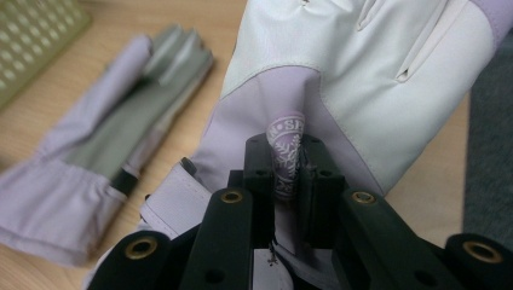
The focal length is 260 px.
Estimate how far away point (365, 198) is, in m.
0.070
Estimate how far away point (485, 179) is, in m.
0.711
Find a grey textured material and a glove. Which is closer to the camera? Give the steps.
Grey textured material: at (489, 186), depth: about 70.0 cm
Glove: at (64, 190), depth: about 19.2 cm
Comparison: 19.2 < 70.0
Answer: glove
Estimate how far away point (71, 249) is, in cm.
17.0
